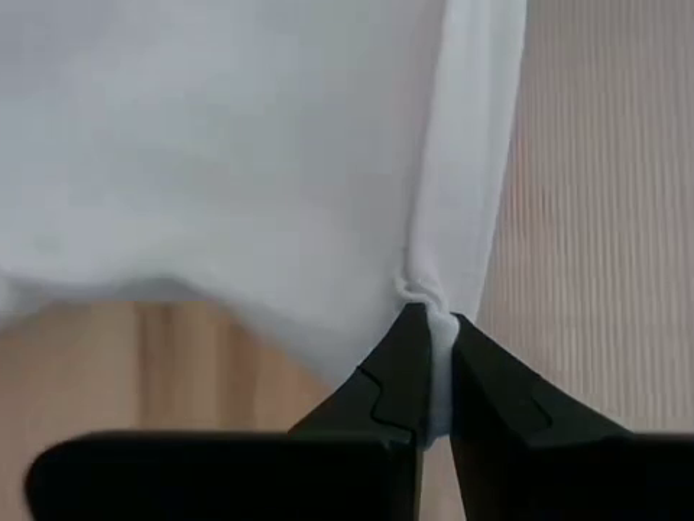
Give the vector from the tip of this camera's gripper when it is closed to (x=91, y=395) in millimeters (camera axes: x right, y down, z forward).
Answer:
(-111, 29, 67)

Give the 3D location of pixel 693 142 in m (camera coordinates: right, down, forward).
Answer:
(0.152, -0.052, 0.192)

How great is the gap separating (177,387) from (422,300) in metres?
0.130

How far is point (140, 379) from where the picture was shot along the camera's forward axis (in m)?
0.186

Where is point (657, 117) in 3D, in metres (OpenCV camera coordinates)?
(0.144, -0.066, 0.204)

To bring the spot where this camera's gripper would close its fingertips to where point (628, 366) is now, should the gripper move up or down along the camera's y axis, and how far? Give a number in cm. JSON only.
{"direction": "down", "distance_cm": 3.0}

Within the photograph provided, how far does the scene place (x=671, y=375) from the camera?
18.8 cm

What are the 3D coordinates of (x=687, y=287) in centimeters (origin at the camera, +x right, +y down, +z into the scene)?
(14.6, 1.1, 18.7)

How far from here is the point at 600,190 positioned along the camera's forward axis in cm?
21.9

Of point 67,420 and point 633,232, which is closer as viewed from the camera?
point 67,420

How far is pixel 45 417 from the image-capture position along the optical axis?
16.6 centimetres

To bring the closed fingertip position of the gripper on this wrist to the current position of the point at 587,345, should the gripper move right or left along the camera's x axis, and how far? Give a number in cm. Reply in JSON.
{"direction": "right", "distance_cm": 9.5}

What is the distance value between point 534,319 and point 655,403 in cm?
6.6

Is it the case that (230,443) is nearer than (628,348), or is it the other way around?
(230,443)

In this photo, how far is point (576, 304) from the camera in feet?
0.728

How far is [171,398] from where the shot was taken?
194 millimetres

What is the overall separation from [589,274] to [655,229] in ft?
0.117

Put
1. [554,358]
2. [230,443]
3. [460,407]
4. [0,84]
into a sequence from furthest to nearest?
[554,358] → [0,84] → [460,407] → [230,443]

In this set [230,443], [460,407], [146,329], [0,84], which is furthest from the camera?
[146,329]

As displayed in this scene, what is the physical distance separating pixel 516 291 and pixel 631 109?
0.106m

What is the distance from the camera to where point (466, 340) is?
8.5cm

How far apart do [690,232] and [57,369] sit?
252mm

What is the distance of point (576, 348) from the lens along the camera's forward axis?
0.720ft

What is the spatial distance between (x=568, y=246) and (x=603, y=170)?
1.61 inches

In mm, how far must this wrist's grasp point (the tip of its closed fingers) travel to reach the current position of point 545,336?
149

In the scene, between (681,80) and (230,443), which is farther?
(681,80)

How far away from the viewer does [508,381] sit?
0.068 meters
